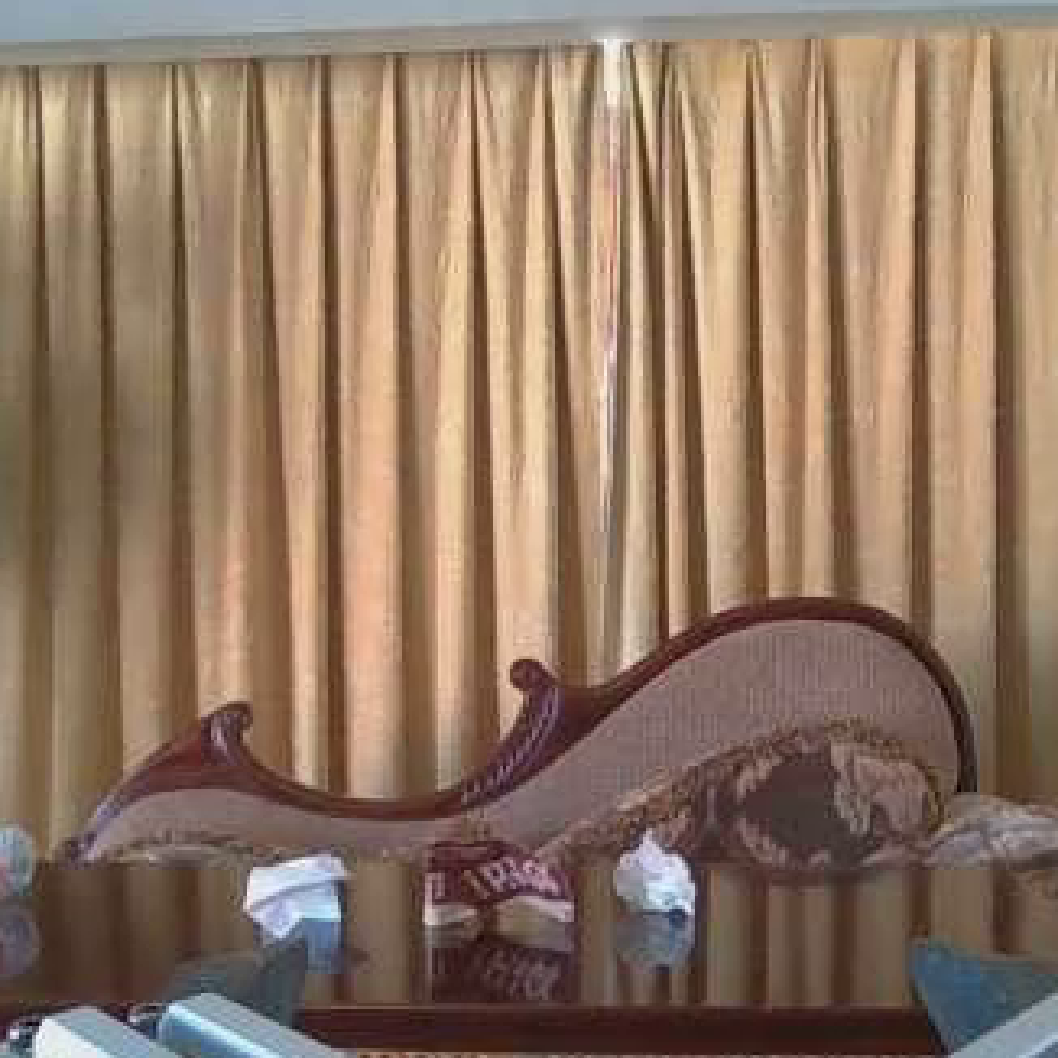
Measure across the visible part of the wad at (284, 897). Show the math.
Actual size ≈ 7.4 cm
Endpoints: (244, 906), (339, 887)
Size in the image = sqrt((339 - 244)^2 + (906 - 887)^2) = 97 px
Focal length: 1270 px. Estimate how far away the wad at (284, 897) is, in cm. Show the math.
Depth = focal length * actual size / size in the image = 1270 * 7.4 / 97 = 96.9 cm
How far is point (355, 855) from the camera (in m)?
2.245
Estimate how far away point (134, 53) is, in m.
2.890
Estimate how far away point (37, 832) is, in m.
2.985
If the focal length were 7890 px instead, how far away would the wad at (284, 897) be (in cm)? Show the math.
Depth = focal length * actual size / size in the image = 7890 * 7.4 / 97 = 601.9 cm
